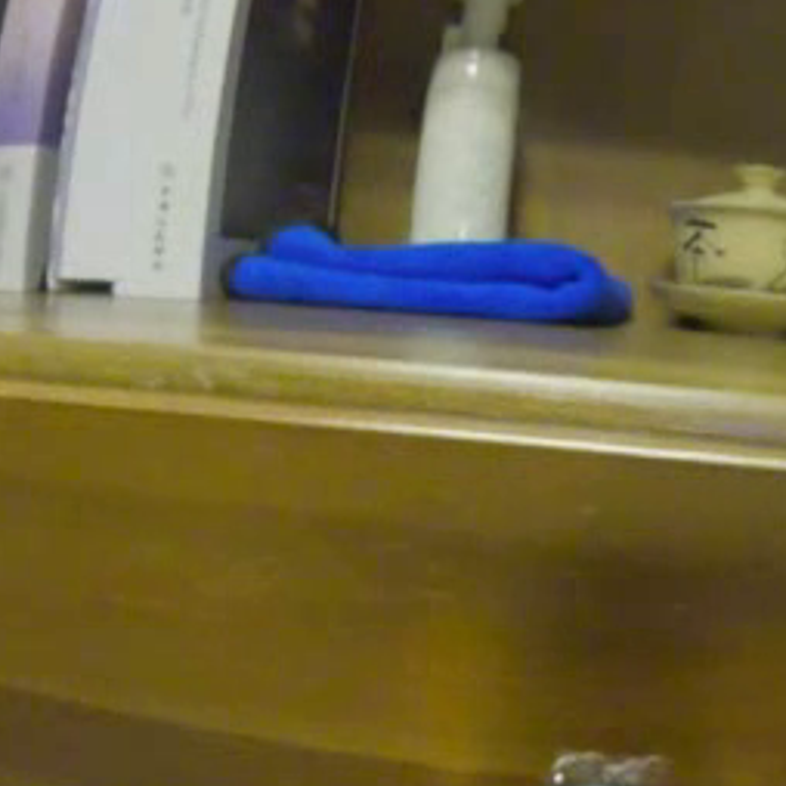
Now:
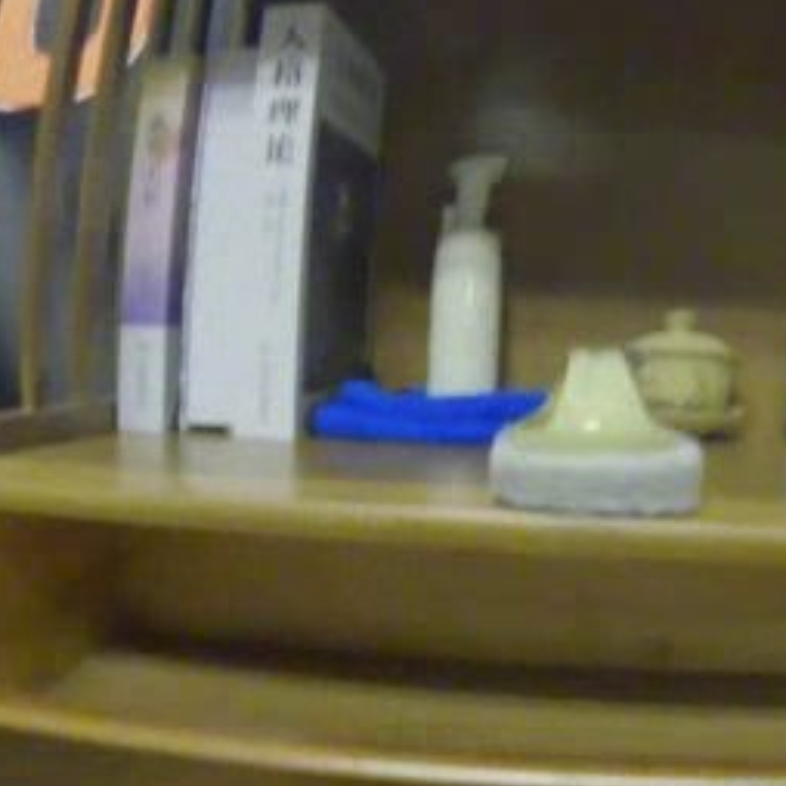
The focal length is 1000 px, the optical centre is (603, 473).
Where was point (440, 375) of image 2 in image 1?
[426, 233]
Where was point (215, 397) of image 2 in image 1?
[97, 240]
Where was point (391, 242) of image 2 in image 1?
[373, 69]
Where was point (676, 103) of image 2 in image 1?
out of view
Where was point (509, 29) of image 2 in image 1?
out of view
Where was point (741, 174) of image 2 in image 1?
out of view
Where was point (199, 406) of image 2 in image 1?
[75, 253]
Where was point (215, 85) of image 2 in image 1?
out of view
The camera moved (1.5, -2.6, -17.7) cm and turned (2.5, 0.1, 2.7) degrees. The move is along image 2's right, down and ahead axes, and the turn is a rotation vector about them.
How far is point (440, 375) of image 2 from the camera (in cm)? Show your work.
Match in image 1: (426, 233)
Lens distortion: too large to triangulate
Depth by eye ≈ 61.6 cm
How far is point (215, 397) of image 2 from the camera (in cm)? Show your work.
Match in image 1: (97, 240)
Lens distortion: too large to triangulate
Depth by eye ≈ 51.0 cm
